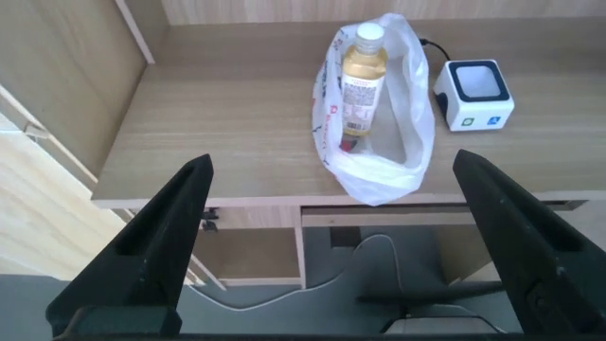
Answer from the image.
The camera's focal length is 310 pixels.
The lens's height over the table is 41 cm.
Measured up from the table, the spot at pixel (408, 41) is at 9 cm.
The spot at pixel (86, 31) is 13 cm above the table.
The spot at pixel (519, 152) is 0 cm above the table.
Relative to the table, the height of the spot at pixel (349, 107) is 7 cm.
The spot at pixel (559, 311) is 33 cm above the table.
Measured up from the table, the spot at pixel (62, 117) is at 8 cm.
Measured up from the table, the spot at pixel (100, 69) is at 7 cm.
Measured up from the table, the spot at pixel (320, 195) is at 0 cm.
